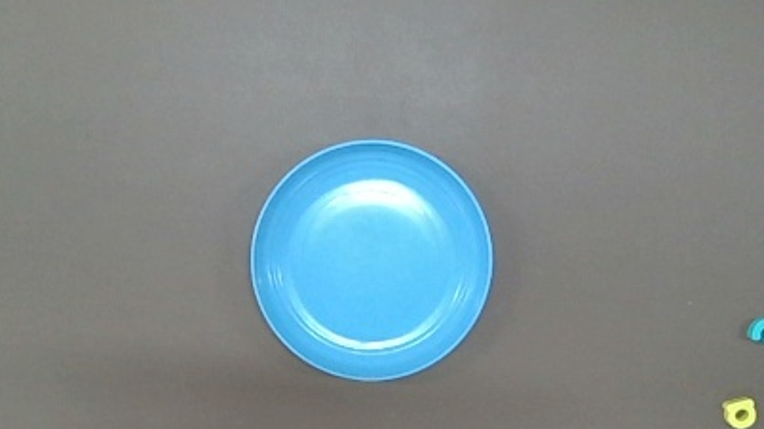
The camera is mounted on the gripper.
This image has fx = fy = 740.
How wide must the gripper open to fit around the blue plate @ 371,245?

Approximately 19.6 cm.

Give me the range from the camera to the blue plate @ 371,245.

About 61.6 cm.

